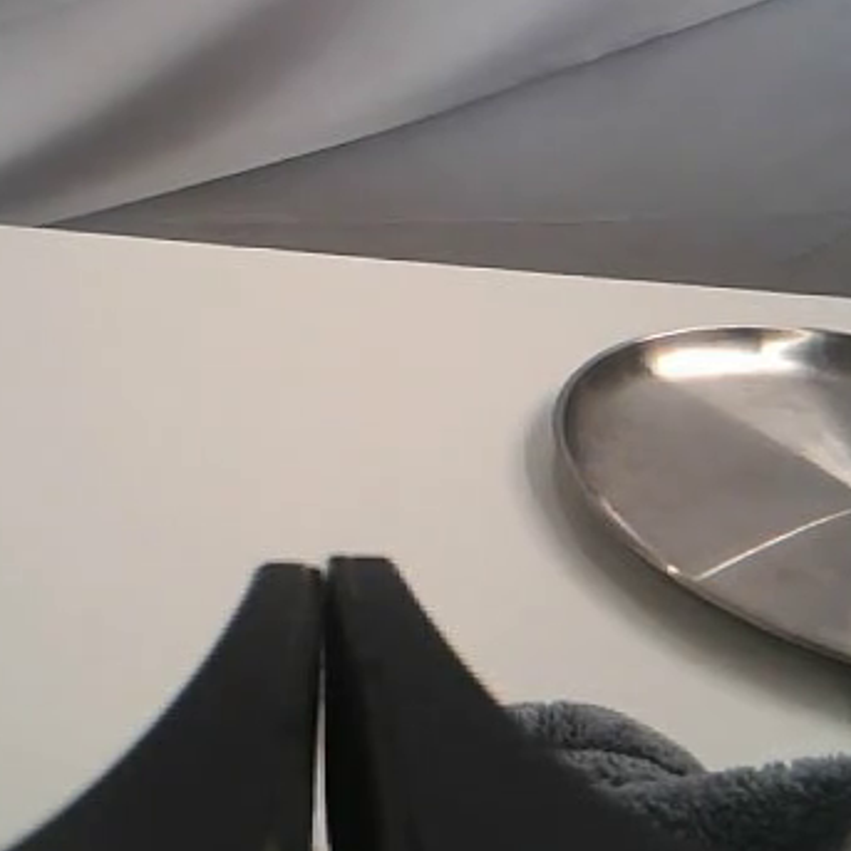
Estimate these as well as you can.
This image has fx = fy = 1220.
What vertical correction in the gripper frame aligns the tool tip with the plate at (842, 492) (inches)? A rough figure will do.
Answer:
6 down
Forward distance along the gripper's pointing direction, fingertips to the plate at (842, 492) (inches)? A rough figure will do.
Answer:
14
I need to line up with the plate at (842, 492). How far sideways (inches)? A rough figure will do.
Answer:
8 right
